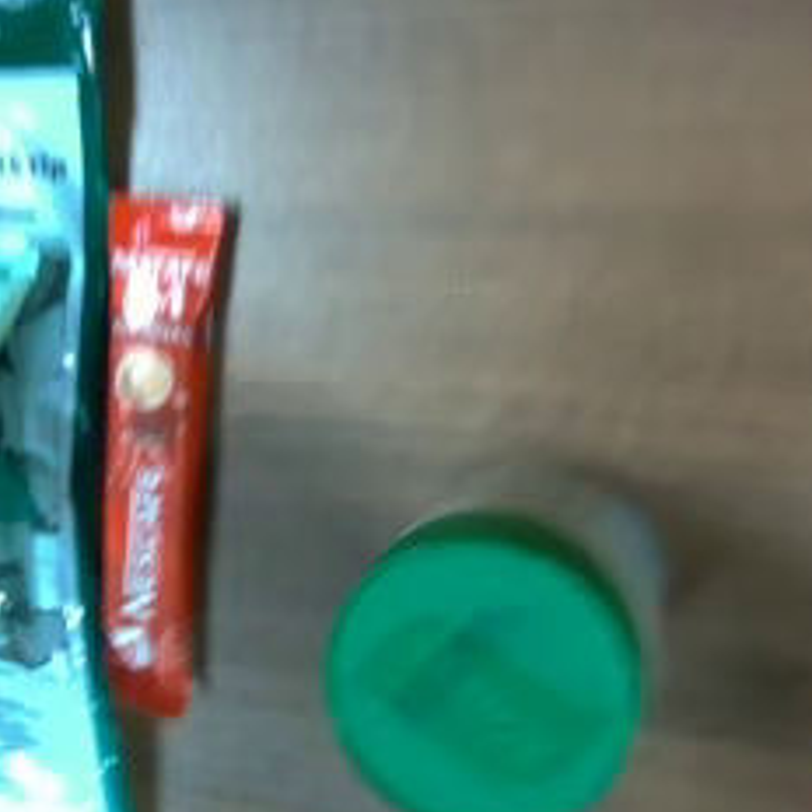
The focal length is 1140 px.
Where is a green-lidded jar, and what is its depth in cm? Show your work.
Location: (495, 631)
Edge pixels: (365, 581), (643, 720)
Size in the image = √((643 − 365)² + (720 − 581)²) = 311 px
Real size ≈ 6.2 cm
Depth = focal length × real size ÷ size in the image = 1140 × 6.2 ÷ 311 = 22.7 cm
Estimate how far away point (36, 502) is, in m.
0.335
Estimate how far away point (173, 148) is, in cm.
32.2
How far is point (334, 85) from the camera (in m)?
0.303
